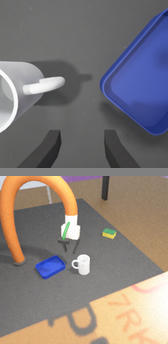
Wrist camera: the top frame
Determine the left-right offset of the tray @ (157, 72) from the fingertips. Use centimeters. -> 11.3 right
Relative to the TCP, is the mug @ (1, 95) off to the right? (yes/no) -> no
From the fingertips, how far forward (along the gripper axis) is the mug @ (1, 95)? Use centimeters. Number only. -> 8.1
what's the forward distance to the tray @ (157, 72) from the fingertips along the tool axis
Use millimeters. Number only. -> 116
